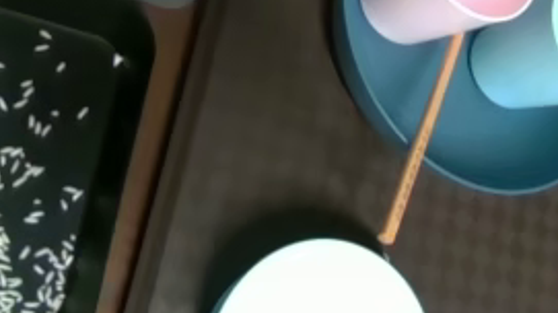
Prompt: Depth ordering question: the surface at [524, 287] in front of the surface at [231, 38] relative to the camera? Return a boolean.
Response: false

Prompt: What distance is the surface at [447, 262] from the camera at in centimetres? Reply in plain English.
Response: It's about 41.8 cm away.

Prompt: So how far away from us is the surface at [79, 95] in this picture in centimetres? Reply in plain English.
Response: Somewhere near 34.0 cm.

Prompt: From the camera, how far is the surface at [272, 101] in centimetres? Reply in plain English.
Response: It's roughly 38.4 cm from the lens.

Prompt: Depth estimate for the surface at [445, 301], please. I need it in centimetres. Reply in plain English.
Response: The depth is 41.4 cm.

